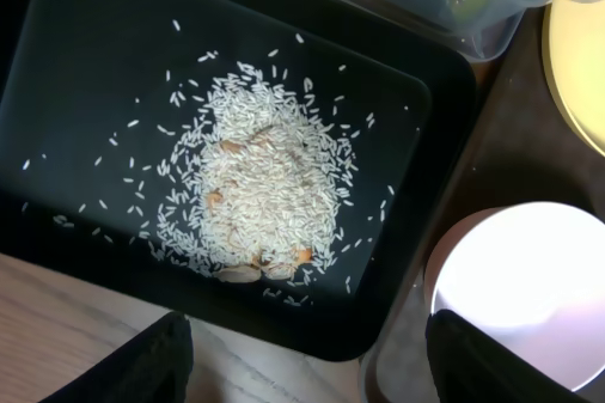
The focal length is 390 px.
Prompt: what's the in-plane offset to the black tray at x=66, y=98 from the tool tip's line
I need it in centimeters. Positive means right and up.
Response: -14.6, 2.2

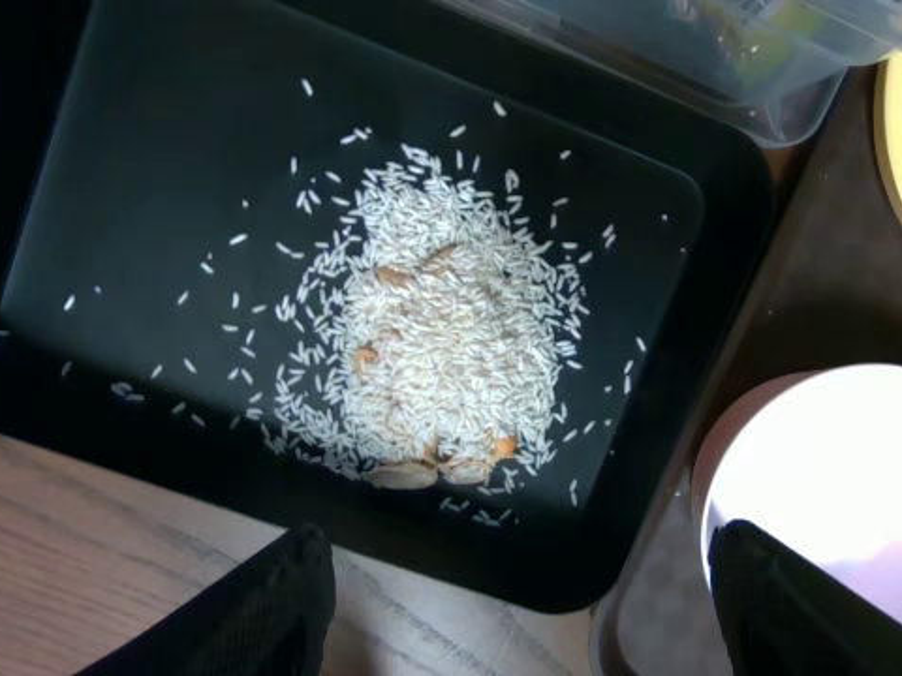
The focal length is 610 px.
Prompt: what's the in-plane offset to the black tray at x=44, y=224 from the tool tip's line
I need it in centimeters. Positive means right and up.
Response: -18.4, 0.9

